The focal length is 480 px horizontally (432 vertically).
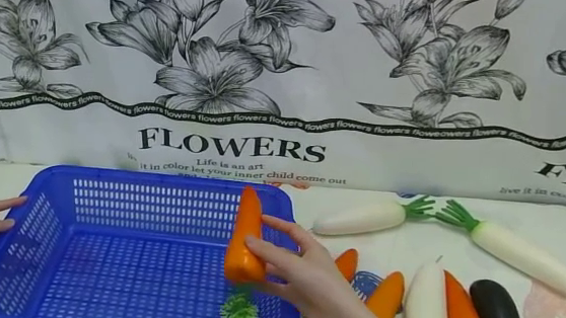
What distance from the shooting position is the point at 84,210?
64.3 centimetres

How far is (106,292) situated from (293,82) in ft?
1.340

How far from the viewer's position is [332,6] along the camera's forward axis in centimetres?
61.7

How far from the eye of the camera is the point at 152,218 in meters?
0.662

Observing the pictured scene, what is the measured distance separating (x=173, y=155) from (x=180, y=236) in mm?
171

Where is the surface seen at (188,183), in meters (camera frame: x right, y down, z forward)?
(-0.129, 0.038, 0.643)

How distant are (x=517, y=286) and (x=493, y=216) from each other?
13.3 centimetres

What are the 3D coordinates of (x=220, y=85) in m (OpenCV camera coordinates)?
(-0.091, -0.118, 0.681)

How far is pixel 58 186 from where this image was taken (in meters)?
0.616

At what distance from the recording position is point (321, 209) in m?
0.765

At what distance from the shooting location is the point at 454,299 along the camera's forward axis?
65.0 cm

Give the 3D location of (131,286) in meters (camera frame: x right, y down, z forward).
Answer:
(-0.194, 0.183, 0.592)

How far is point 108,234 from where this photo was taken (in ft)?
2.140

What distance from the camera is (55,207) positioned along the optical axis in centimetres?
61.7

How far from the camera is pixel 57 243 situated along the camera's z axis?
24.29 inches
